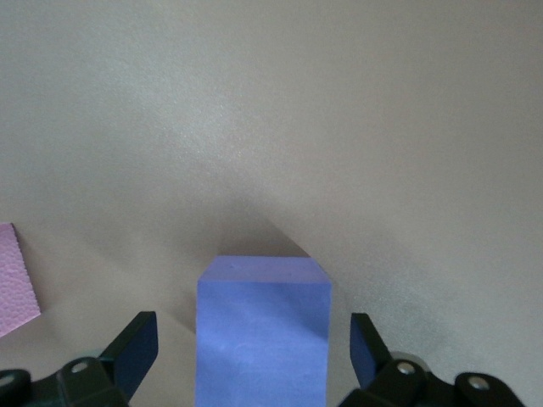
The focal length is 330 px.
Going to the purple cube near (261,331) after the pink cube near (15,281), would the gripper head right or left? right
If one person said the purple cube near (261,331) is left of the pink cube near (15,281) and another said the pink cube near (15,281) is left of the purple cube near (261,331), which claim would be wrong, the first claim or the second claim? the first claim
